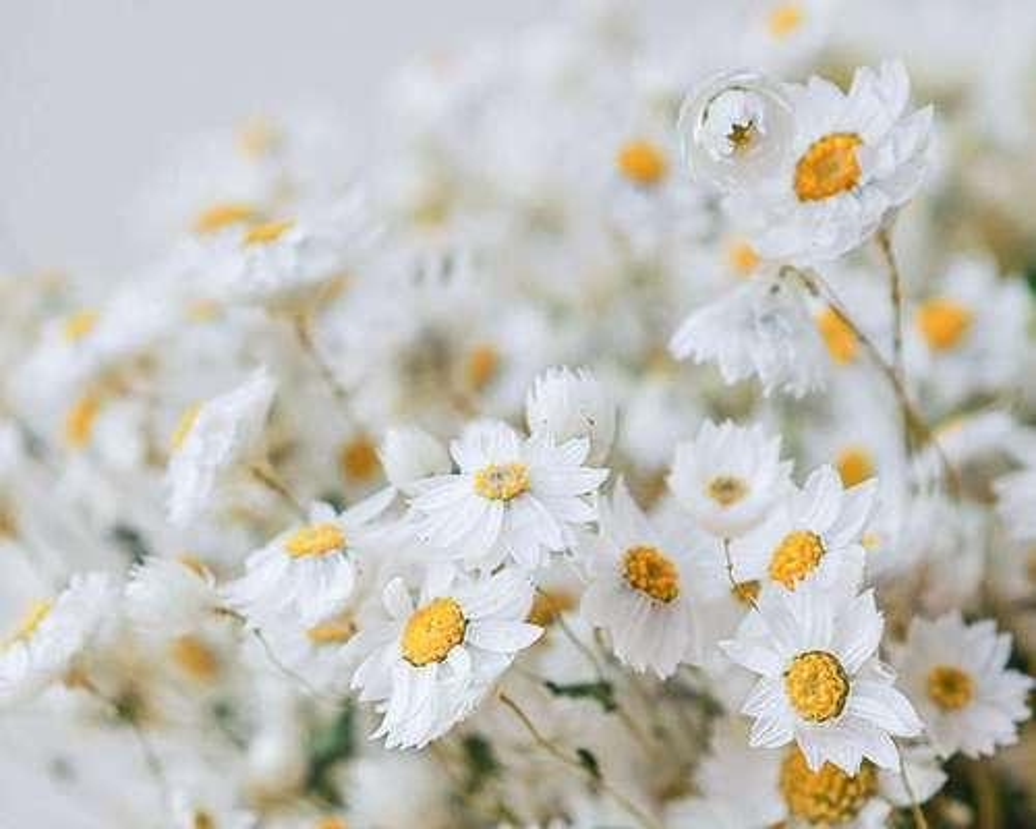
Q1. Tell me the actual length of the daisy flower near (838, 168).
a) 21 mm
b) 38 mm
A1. a)

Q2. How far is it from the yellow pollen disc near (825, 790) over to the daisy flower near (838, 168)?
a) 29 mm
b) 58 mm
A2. b)

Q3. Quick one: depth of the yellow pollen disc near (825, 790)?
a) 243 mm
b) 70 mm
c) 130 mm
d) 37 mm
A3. a)

